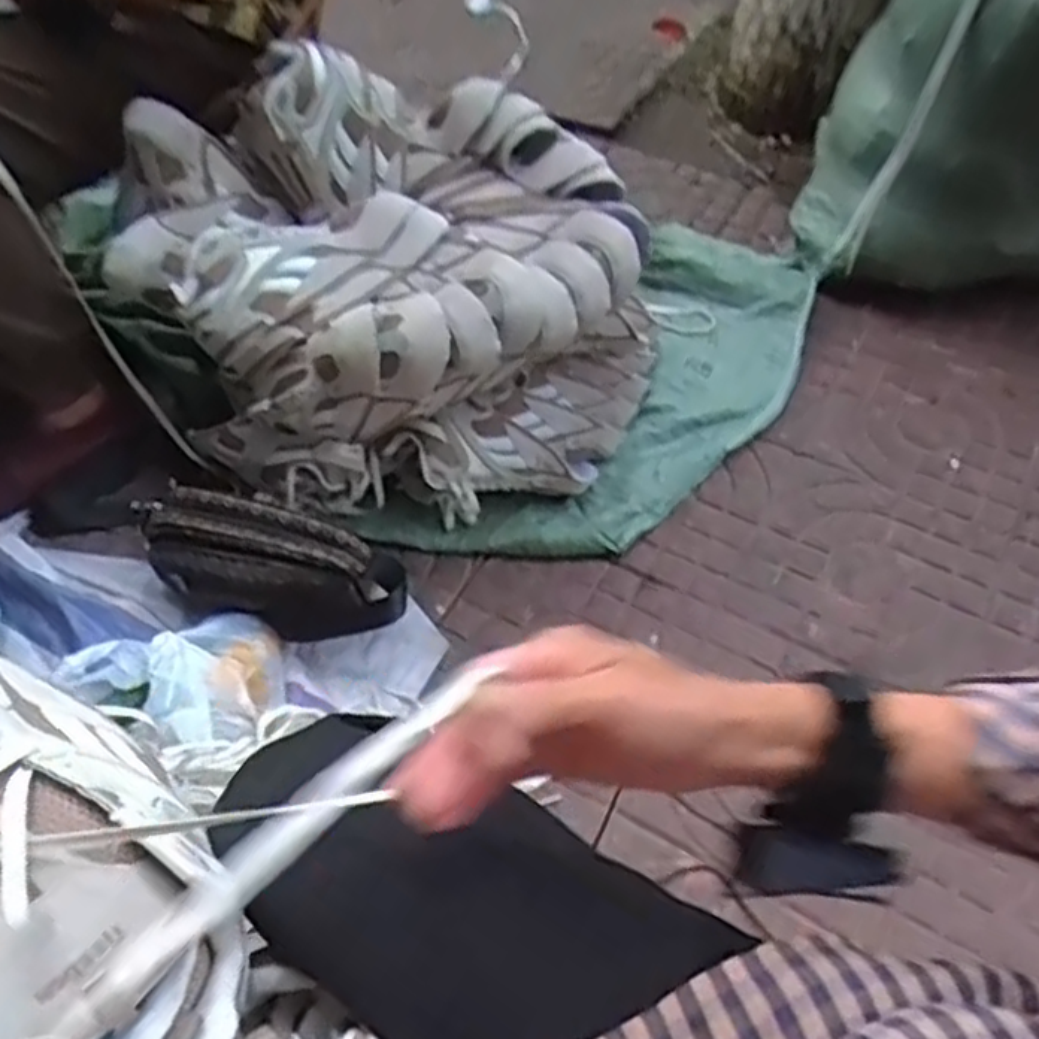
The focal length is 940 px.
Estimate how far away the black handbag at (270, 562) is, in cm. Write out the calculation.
Endpoints: (132, 508), (407, 596)
Physical size: about 28.7 cm
Size in pixels = sqrt((407 - 132)^2 + (596 - 508)^2) = 289 px
Depth = focal length * physical size / size in pixels = 940 * 28.7 / 289 = 93.3 cm
